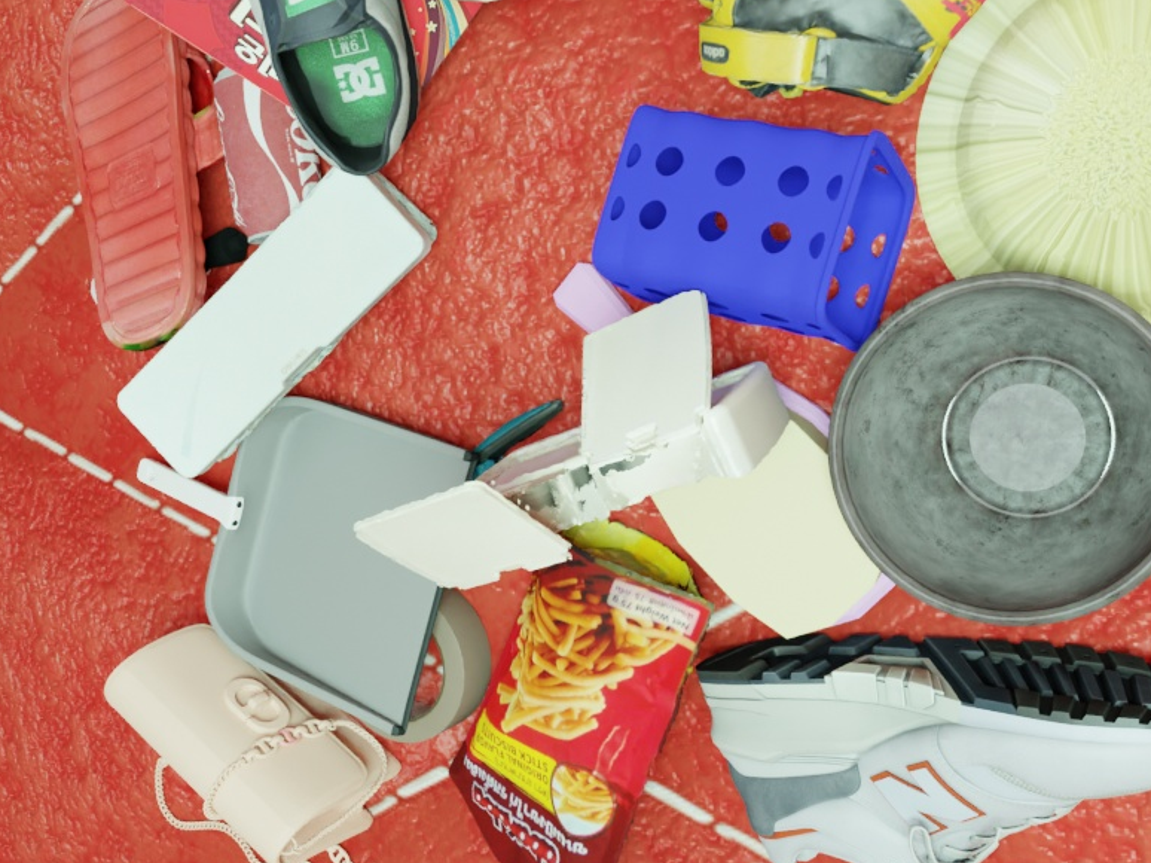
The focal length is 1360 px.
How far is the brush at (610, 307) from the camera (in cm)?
67.4
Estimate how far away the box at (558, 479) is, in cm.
57.9
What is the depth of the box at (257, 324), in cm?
76.0
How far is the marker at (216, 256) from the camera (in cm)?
86.1
